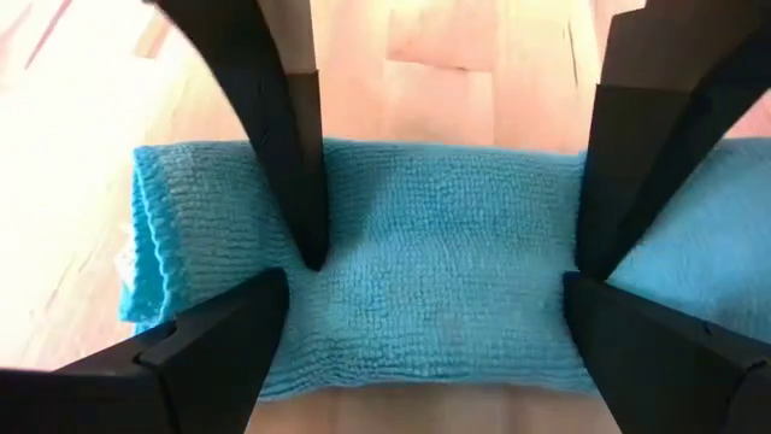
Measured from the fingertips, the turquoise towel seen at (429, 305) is 1.3 centimeters away.
